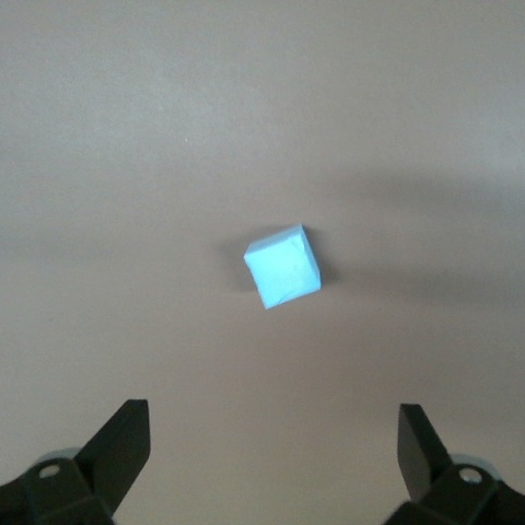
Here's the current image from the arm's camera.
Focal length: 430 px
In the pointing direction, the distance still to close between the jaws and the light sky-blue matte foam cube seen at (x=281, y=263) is twenty-six centimetres.
